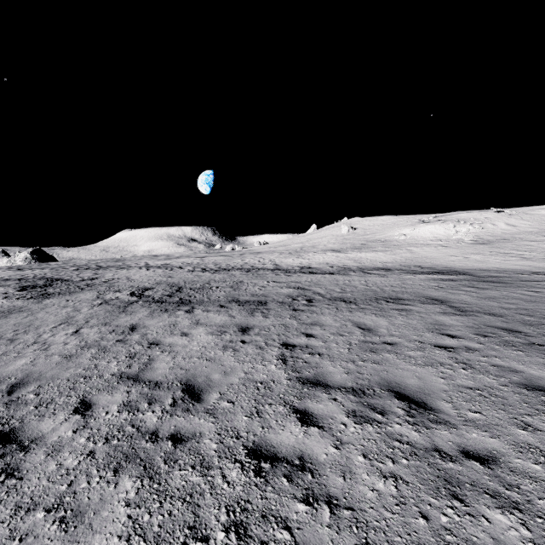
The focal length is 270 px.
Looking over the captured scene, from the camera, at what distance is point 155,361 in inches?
276

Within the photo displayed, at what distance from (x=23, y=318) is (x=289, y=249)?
51976 millimetres

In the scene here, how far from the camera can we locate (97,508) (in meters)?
3.05

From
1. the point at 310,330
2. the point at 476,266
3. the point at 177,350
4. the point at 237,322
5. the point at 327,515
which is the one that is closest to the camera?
the point at 327,515

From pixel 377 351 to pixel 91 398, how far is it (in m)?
6.54

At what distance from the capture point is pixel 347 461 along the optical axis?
3543mm

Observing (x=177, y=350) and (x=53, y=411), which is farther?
(x=177, y=350)

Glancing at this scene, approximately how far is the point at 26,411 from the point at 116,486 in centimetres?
312

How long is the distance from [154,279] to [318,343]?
2202 cm

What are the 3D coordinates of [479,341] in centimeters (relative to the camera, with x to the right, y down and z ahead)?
(565, 189, 743)

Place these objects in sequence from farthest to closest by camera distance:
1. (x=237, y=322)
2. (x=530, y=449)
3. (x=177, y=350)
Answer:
1. (x=237, y=322)
2. (x=177, y=350)
3. (x=530, y=449)

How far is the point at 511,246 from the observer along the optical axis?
33.2 metres

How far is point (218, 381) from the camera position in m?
5.81

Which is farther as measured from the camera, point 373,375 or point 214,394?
point 373,375

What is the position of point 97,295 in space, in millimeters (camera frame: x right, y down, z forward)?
(-11459, 1533, 17844)

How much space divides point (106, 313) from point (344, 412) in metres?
12.0

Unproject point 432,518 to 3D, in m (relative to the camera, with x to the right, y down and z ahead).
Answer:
(1.63, 2.51, 2.78)

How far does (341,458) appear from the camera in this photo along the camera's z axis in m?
3.60

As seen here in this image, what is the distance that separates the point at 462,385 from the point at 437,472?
2.57 metres

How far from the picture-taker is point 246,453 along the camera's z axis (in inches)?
148

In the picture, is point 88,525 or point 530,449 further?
point 530,449

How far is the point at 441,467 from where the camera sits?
3.39 m

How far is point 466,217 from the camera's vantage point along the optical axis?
5147 centimetres
